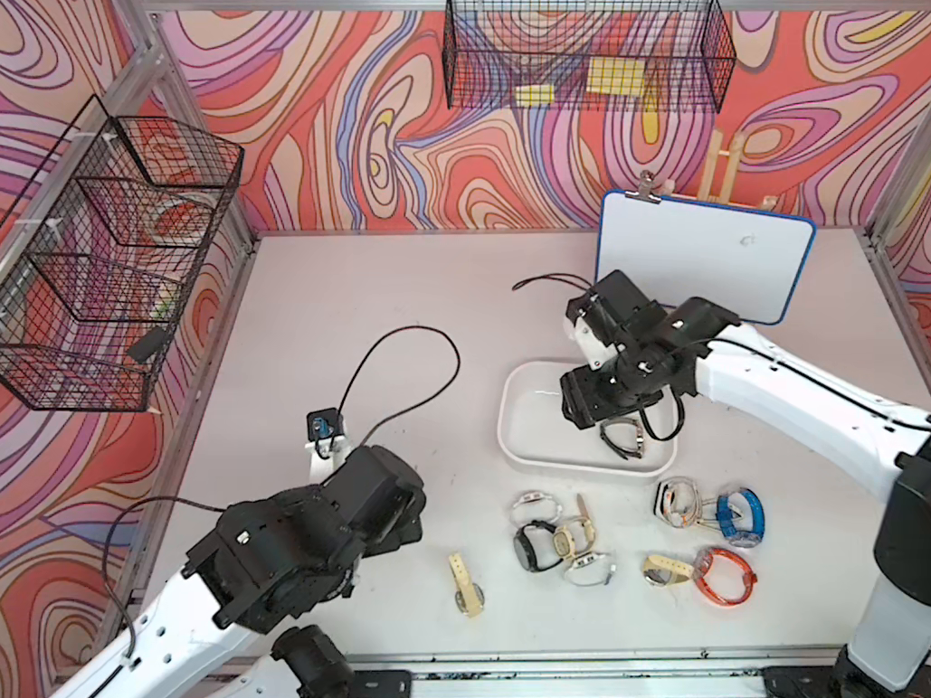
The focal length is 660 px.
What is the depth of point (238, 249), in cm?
125.3
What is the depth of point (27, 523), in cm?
73.8
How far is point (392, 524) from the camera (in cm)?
56.4
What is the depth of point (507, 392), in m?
0.941
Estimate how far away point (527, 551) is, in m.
0.824
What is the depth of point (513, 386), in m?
0.952
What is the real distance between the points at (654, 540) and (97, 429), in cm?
74.2
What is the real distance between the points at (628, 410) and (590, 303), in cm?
15.2
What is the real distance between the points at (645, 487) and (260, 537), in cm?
57.5
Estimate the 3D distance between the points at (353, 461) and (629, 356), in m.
0.293
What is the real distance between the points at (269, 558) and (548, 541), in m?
0.466
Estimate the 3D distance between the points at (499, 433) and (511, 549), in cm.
14.9
